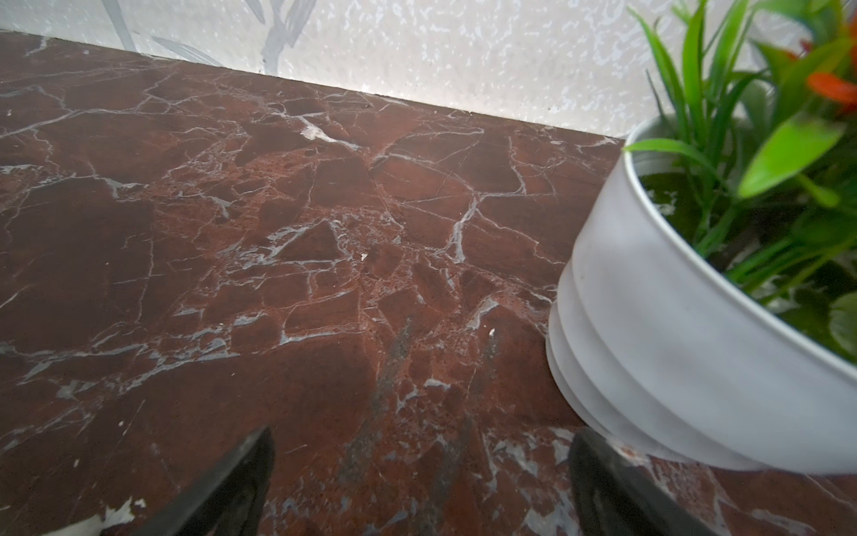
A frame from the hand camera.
1. How far must I translate sideways so my jaws align with the fake plant @ (650, 325)? Give it in centimeters. Tell me briefly.
Maybe 7.4 cm right.
2. How much farther forward along the gripper's axis is the fake plant @ (650, 325) than the fingertips? Give it in centimeters. Tell me briefly.
Roughly 1.8 cm.
